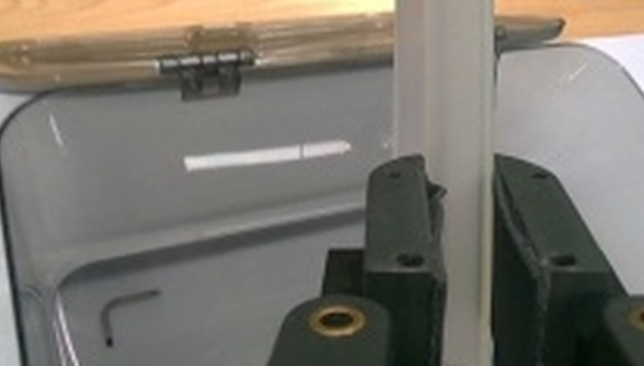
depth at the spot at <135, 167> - 29.8 cm
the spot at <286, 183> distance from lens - 32.1 cm
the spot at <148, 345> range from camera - 26.4 cm
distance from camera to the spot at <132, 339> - 26.5 cm
